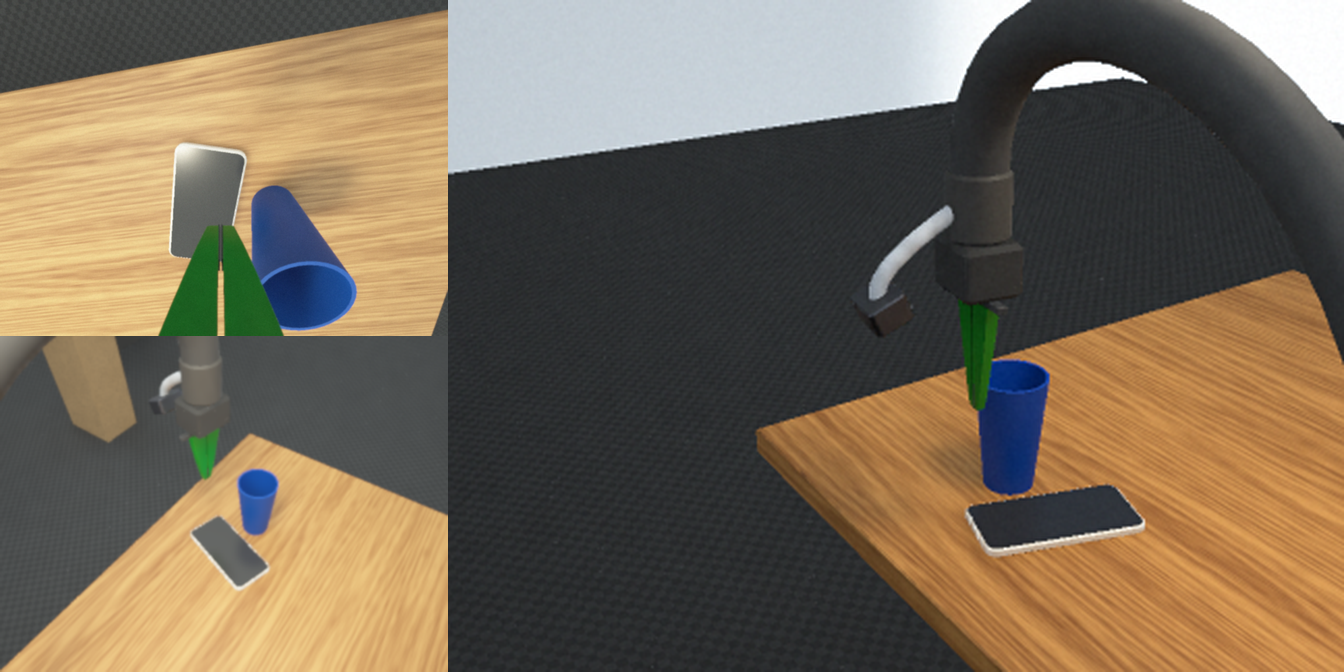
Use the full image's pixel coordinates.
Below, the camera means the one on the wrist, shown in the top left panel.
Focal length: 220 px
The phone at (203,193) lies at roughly 24.0 cm from the camera.
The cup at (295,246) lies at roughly 14.9 cm from the camera.
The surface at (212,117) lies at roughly 21.5 cm from the camera.
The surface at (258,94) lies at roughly 20.6 cm from the camera.
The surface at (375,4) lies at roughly 78.0 cm from the camera.
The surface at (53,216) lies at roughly 26.6 cm from the camera.
